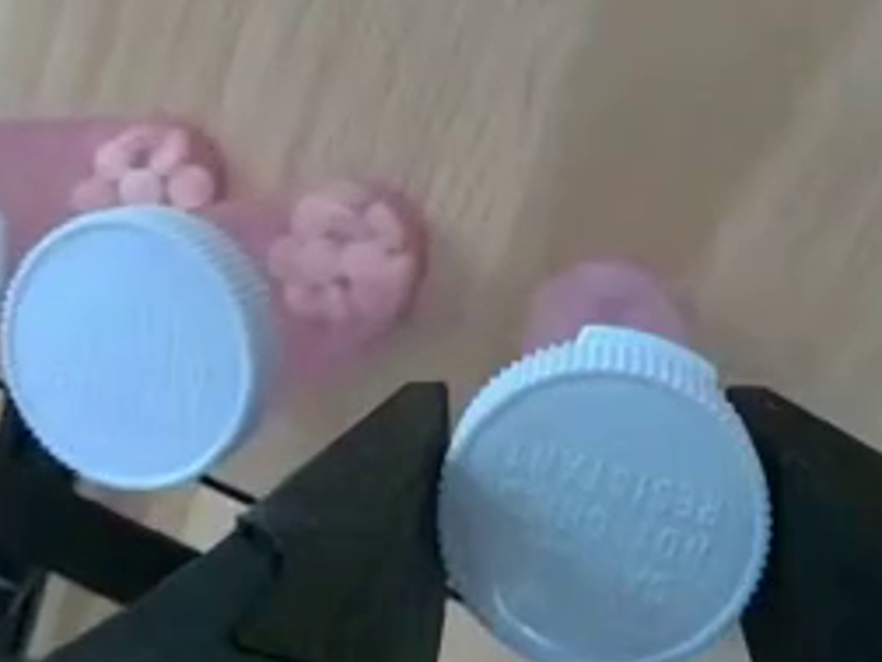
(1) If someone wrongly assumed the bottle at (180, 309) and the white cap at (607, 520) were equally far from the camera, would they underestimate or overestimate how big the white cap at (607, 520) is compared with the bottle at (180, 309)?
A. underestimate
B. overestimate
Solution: B
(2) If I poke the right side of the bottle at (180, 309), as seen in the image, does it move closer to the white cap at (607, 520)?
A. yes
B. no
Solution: B
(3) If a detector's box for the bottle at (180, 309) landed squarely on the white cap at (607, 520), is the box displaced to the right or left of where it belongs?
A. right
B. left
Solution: A
